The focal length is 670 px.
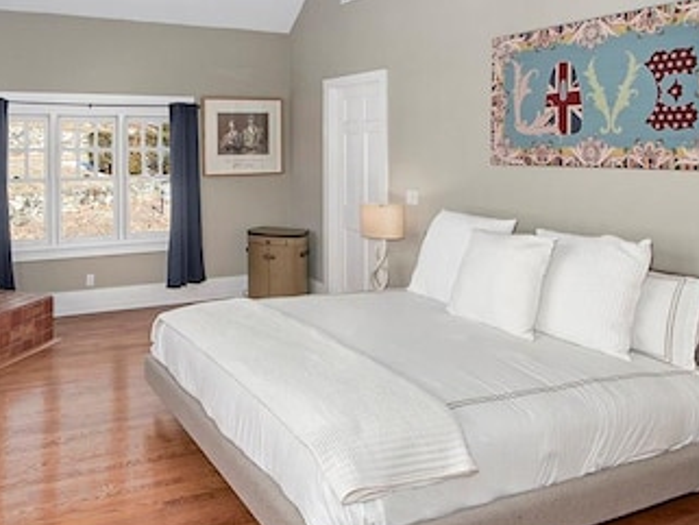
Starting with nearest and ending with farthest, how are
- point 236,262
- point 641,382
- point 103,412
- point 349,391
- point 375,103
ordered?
point 349,391
point 641,382
point 103,412
point 375,103
point 236,262

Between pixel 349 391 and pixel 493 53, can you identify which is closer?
pixel 349 391

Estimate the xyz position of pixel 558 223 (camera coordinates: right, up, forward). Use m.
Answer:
(1.16, 0.25, 4.08)

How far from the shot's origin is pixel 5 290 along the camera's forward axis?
502 cm

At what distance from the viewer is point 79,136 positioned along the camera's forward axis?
5621 millimetres

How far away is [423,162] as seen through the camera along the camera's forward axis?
4970mm

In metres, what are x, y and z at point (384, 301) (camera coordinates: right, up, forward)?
(0.18, -0.21, 4.01)

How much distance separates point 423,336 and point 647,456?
97 centimetres

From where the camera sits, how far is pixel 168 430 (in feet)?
11.6

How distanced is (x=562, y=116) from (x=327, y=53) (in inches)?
104

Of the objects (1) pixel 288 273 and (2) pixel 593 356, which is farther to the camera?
(1) pixel 288 273

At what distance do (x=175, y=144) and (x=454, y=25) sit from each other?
9.03 ft

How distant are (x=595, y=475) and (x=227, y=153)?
4519mm

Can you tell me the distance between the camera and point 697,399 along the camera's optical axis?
3.09m

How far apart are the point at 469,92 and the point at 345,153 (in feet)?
5.45

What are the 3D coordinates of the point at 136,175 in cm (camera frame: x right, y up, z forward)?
(-201, 81, 598)

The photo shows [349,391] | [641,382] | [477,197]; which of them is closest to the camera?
[349,391]

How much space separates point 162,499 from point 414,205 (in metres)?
2.94

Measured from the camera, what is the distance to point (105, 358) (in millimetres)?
4609

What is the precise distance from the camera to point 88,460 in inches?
123

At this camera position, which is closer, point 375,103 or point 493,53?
point 493,53

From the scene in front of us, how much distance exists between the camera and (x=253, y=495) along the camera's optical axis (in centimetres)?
253

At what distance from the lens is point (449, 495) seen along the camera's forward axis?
2.39 m
